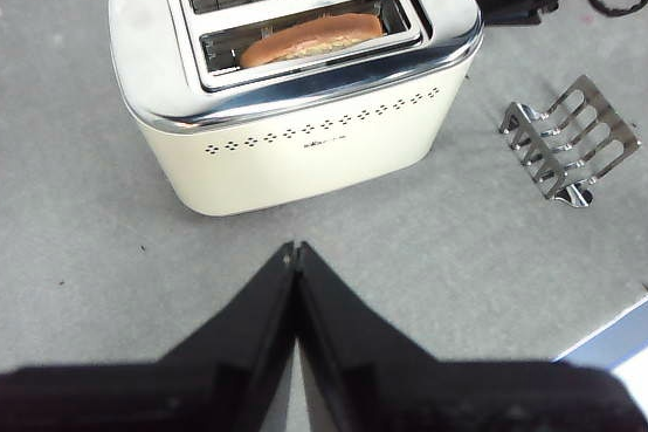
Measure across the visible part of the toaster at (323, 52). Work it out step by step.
True size ~ 23.8 cm
Edge pixels: (125, 102), (479, 13)
Apparent size = sqrt((479 - 125)**2 + (102 - 13)**2) = 365 px
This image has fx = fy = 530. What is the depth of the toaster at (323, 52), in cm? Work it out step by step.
Distance = focal length * true size / apparent size = 530 * 23.8 / 365 = 34.6 cm
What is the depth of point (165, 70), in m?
0.333
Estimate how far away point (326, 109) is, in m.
0.341
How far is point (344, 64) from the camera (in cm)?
33.8
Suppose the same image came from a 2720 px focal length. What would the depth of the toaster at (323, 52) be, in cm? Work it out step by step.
Distance = focal length * true size / apparent size = 2720 * 23.8 / 365 = 177.4 cm
